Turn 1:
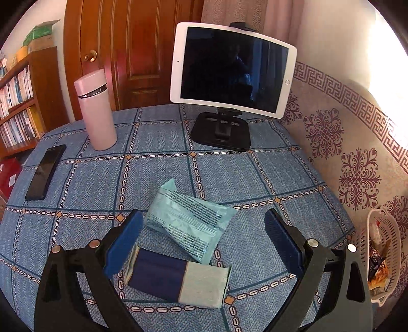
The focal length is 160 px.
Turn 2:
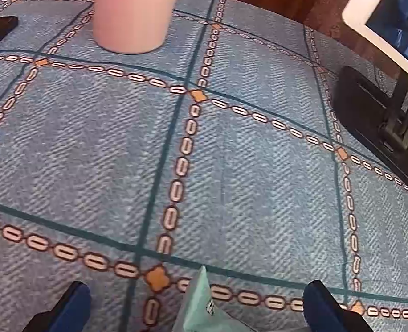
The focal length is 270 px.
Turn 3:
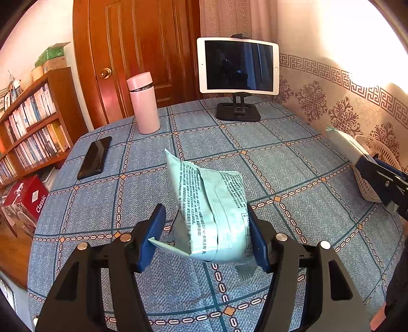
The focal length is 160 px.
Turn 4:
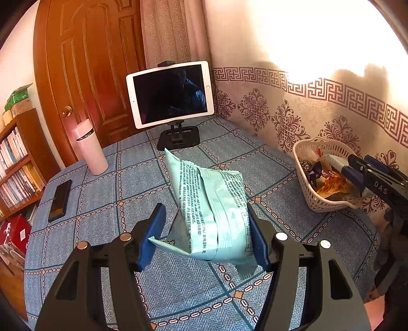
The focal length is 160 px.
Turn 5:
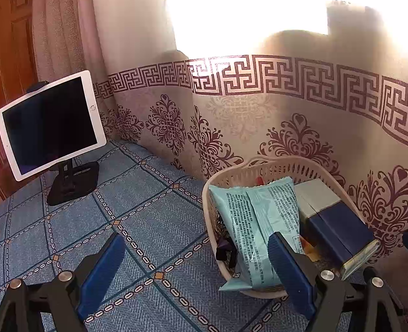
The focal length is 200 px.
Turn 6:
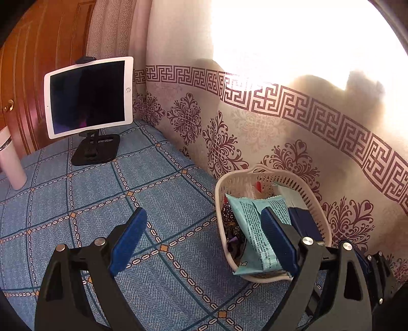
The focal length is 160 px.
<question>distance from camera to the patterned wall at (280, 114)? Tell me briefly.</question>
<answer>Close to 20.7 cm.</answer>
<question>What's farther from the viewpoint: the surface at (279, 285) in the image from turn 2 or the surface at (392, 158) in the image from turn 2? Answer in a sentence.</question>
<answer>I'd go with the surface at (392, 158) in the image from turn 2.</answer>
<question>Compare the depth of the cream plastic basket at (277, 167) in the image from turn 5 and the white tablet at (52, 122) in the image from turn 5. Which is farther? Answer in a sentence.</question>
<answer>The white tablet is further away.</answer>
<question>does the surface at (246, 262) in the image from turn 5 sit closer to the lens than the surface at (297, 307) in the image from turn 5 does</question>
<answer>no</answer>
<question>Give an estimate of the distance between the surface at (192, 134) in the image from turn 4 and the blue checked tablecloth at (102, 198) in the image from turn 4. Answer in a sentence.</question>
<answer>My estimate is 34.6 cm.</answer>
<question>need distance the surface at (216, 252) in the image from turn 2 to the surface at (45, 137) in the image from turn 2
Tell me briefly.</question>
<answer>Around 11.9 cm, point to point.</answer>
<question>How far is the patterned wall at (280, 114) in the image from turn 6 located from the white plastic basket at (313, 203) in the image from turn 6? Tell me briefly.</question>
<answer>Just about 15.1 cm.</answer>
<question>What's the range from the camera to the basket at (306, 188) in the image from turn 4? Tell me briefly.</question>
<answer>Depth: 21.6 cm.</answer>
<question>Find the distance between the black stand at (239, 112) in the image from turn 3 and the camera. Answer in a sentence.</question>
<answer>The black stand at (239, 112) in the image from turn 3 sits about 44.0 cm away.</answer>
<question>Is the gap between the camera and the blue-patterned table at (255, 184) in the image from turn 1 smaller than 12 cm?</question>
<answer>no</answer>
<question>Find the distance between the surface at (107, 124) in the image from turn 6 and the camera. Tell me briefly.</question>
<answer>31.4 cm from the camera.</answer>
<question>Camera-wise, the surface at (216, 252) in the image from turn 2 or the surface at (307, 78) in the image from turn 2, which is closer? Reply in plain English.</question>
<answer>The surface at (216, 252) in the image from turn 2, I think.</answer>
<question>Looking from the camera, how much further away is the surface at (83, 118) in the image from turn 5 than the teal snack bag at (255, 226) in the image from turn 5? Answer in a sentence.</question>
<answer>It's 19.9 cm deeper.</answer>
